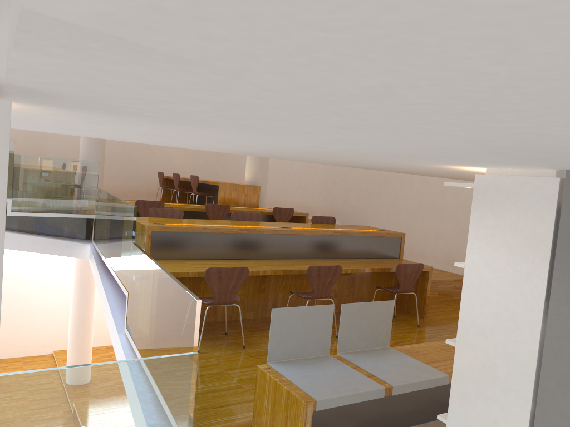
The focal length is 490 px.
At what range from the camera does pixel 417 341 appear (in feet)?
15.6

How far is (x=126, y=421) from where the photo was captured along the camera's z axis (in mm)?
2417

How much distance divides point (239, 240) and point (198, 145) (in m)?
2.78

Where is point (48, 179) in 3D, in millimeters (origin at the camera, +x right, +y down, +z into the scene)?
(-3245, -461, 6764)

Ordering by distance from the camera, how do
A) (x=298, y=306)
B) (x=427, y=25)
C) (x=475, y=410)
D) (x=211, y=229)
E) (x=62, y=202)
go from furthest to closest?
(x=62, y=202) > (x=298, y=306) > (x=211, y=229) > (x=475, y=410) > (x=427, y=25)

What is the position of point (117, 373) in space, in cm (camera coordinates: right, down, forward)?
(-81, 77, 237)

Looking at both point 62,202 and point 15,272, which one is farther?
point 15,272

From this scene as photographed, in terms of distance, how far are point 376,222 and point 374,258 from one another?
113 inches

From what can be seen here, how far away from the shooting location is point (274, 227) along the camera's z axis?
537 centimetres

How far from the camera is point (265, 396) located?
2802 mm

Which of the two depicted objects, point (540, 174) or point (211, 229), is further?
point (211, 229)

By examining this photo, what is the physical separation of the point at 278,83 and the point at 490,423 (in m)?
1.77

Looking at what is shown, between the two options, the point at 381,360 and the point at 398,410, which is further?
the point at 398,410

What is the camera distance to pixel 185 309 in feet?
9.03

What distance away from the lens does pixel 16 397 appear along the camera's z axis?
2155 mm

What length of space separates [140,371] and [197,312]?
1.34 ft

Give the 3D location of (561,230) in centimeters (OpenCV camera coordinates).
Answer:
(94, 6, 167)

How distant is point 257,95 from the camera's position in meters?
0.73

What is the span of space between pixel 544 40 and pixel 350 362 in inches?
115

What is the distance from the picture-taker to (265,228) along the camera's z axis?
16.7ft

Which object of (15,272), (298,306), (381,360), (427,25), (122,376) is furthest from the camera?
(15,272)

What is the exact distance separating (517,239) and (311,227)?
3.90m

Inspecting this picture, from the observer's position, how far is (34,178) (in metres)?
6.67
